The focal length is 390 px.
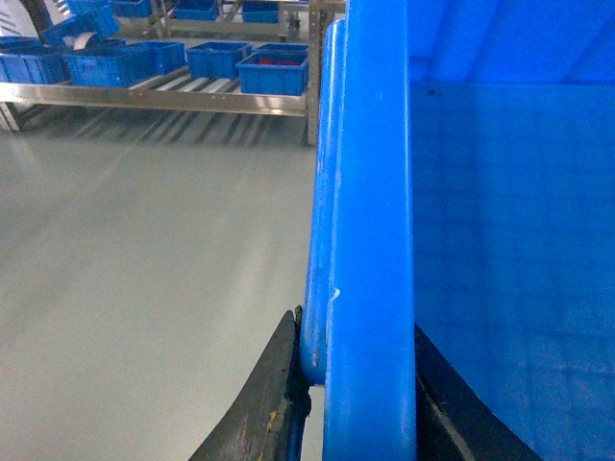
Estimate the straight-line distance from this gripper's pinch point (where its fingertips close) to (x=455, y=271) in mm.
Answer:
154

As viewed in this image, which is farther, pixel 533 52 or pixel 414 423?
pixel 533 52

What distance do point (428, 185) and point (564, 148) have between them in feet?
0.31

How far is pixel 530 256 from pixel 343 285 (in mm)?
207

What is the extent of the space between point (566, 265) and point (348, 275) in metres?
0.22

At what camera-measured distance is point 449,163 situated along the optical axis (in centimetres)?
25.9

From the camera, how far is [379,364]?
0.214ft

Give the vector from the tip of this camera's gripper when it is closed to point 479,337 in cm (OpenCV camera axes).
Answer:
(8.3, 3.3, 11.8)

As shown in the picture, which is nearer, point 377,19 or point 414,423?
point 414,423

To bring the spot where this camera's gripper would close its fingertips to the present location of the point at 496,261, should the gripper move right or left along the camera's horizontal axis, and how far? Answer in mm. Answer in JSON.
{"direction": "right", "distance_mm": 100}

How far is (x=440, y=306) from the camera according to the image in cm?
22.8

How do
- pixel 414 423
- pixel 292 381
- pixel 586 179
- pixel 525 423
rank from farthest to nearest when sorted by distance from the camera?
pixel 586 179 > pixel 525 423 > pixel 292 381 > pixel 414 423

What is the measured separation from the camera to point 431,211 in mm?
250

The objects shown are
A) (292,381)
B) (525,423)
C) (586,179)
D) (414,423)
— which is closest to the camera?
(414,423)

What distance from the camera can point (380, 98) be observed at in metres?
0.09

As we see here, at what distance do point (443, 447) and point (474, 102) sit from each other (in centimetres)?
24.4

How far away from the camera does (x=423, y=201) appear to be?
253mm

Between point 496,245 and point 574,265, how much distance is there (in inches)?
1.85

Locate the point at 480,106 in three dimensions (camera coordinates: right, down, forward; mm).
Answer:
(110, -90, 260)

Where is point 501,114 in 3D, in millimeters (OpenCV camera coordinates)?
(124, -84, 259)

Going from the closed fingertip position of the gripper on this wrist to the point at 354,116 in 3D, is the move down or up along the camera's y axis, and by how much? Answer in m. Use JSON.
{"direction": "up", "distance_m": 0.049}

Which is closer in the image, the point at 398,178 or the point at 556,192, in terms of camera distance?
the point at 398,178

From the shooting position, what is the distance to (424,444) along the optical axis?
0.254ft

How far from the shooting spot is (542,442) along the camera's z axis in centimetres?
19.8

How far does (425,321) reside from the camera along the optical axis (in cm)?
22.3

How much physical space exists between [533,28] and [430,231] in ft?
0.43

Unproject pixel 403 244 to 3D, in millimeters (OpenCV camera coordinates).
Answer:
(16, 1, 73)
